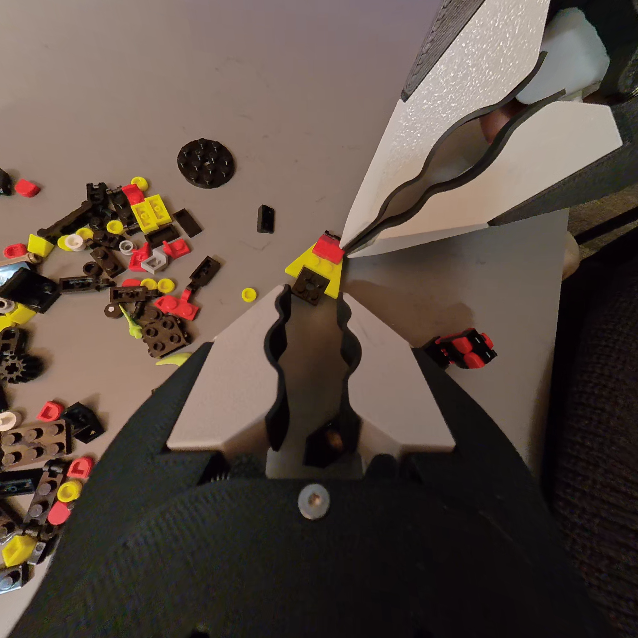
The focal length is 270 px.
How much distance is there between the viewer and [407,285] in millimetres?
169

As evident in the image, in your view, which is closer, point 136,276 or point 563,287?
point 136,276

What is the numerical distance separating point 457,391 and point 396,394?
1.8 cm

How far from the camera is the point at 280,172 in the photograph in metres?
0.171

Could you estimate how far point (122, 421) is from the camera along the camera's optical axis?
0.128 meters

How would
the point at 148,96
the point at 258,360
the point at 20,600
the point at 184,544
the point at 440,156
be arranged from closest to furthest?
the point at 184,544 < the point at 258,360 < the point at 20,600 < the point at 148,96 < the point at 440,156

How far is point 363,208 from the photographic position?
123mm

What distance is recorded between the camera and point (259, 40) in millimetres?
190

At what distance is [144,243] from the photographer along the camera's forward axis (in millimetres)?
147

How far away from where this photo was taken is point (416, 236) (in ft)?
0.395

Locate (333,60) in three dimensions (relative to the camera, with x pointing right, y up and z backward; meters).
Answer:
(0.011, 0.191, -0.198)

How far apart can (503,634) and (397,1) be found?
36.1 cm

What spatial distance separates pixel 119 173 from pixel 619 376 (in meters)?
0.294

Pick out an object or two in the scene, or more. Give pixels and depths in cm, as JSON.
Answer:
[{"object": "dark brown square plate", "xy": [308, 286], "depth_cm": 14.6}, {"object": "red brick", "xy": [327, 248], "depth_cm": 14.4}, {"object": "yellow wedge plate", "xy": [312, 267], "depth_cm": 14.4}]

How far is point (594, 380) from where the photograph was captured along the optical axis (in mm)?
142

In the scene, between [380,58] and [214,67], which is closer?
[214,67]

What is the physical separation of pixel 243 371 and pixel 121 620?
53 millimetres

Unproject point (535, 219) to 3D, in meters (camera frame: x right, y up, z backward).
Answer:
(0.160, 0.074, -0.198)
